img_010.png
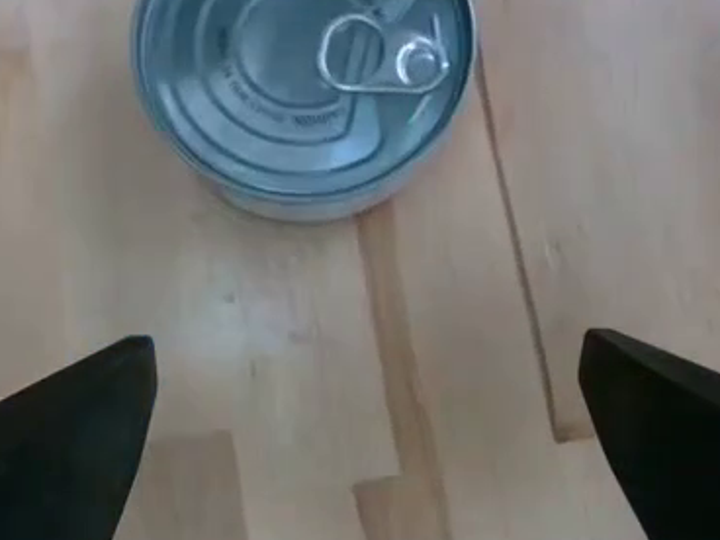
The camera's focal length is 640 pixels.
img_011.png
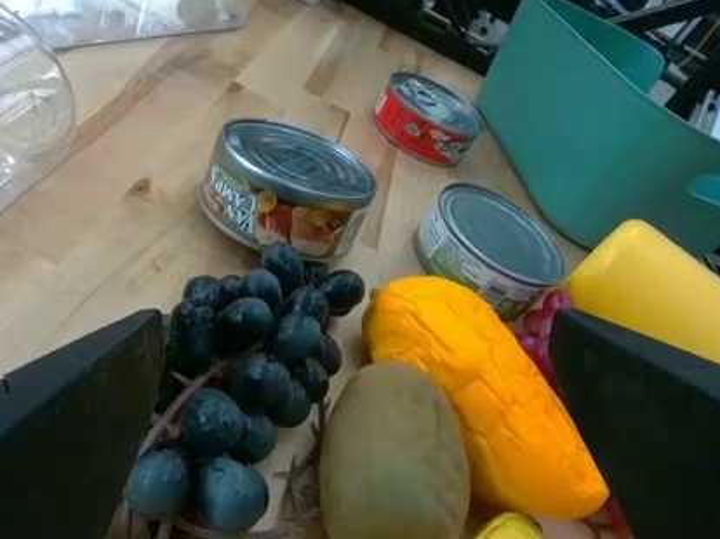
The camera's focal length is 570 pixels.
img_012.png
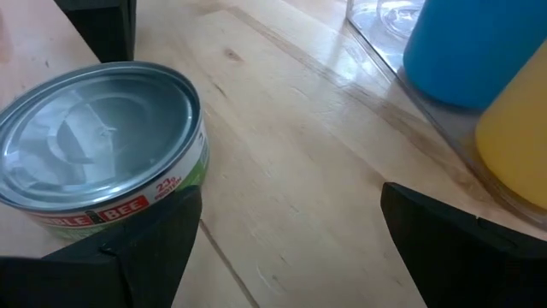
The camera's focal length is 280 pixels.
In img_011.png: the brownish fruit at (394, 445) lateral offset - right: 16 millimetres
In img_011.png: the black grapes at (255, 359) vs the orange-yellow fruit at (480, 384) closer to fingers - the black grapes
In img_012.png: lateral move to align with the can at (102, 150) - left: 77 millimetres
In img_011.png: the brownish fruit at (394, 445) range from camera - 176 millimetres
